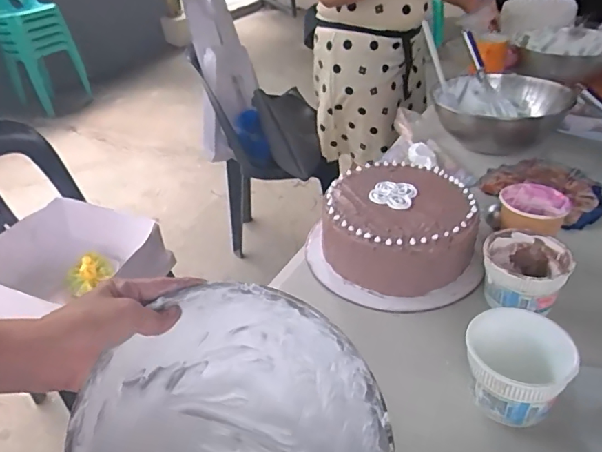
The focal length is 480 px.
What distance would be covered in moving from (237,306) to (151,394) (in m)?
0.104

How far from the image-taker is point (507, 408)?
433 mm

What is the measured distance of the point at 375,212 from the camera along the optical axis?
2.019 feet

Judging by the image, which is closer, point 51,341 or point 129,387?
point 51,341

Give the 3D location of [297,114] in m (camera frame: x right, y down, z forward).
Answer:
(-0.013, -0.374, 1.628)

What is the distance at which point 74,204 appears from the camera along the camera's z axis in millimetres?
1177

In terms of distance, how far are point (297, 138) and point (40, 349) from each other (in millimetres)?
1291

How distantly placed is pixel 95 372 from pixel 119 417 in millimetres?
65

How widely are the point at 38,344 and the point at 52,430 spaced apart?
117.6cm

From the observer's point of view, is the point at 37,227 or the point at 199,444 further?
the point at 37,227

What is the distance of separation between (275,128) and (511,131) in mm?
905

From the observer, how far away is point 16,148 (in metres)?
1.157

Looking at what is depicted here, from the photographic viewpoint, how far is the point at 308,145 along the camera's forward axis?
5.023ft

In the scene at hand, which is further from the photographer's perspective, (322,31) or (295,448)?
(322,31)

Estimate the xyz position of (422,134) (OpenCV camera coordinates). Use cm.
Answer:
(23.4, -17.5, 93.2)

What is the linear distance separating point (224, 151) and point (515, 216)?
1128 millimetres

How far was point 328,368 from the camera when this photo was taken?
0.446 m

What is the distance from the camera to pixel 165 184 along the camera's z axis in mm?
2242

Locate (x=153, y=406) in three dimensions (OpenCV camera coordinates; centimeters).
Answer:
(-12.6, 15.4, 41.4)

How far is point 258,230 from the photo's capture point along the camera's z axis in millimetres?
1937

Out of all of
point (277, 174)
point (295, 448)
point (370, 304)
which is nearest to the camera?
point (295, 448)

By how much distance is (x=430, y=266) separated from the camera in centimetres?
57.4

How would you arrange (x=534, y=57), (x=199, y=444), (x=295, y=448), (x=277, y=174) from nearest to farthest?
(x=199, y=444) < (x=295, y=448) < (x=534, y=57) < (x=277, y=174)
